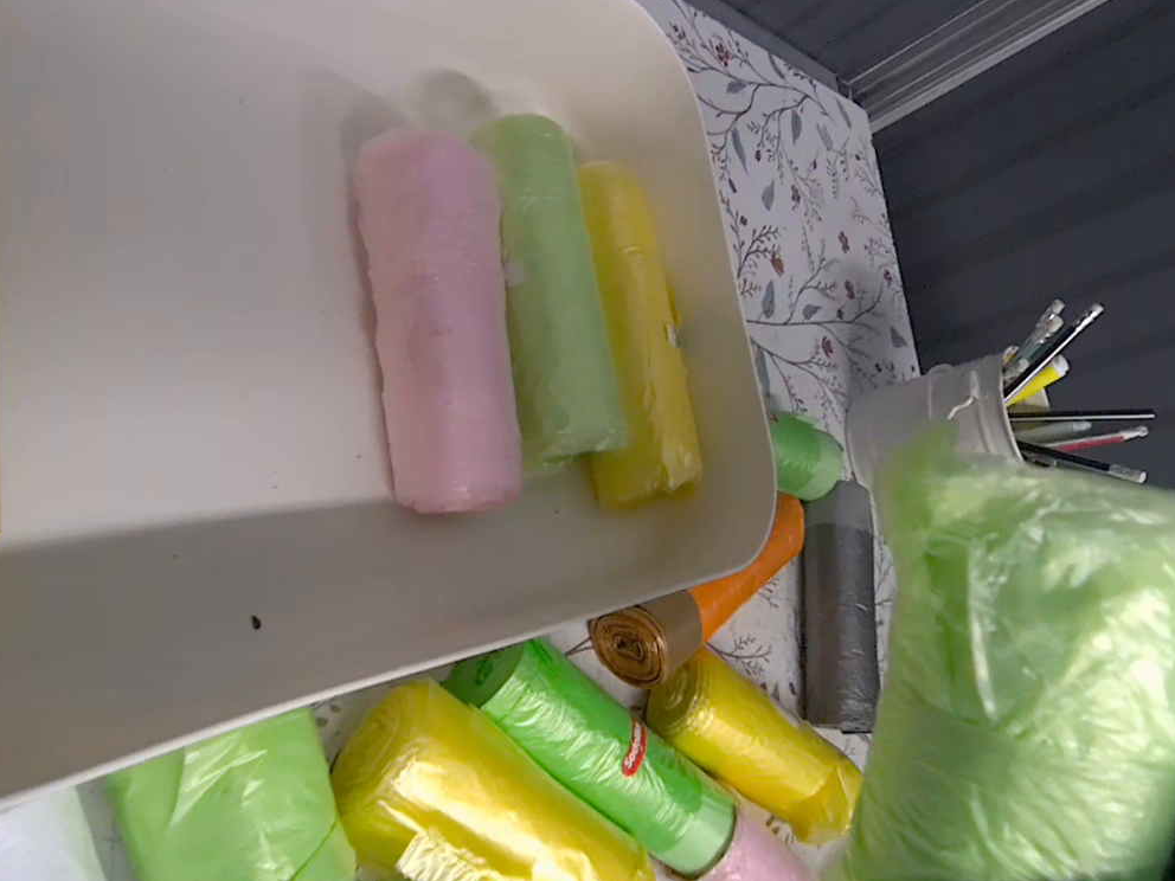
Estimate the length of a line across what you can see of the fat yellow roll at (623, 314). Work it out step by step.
Real size ≈ 15.2 cm
Edge pixels: (602, 162), (650, 498)
Apparent size = sqrt((650 - 602)^2 + (498 - 162)^2) = 339 px
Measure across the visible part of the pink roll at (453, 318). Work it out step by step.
Real size ≈ 4.9 cm
Edge pixels: (375, 327), (504, 313)
Apparent size = sqrt((504 - 375)^2 + (327 - 313)^2) = 130 px
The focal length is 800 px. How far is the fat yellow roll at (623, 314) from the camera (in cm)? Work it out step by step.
Depth = focal length * real size / apparent size = 800 * 15.2 / 339 = 35.9 cm
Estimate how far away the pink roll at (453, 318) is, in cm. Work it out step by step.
Depth = focal length * real size / apparent size = 800 * 4.9 / 130 = 30.2 cm
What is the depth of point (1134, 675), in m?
0.13
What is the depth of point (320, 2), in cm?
32.2
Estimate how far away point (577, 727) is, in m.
0.32
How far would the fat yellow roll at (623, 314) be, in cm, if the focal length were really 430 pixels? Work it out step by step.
Depth = focal length * real size / apparent size = 430 * 15.2 / 339 = 19.3 cm
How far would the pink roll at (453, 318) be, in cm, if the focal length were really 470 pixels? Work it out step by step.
Depth = focal length * real size / apparent size = 470 * 4.9 / 130 = 17.7 cm
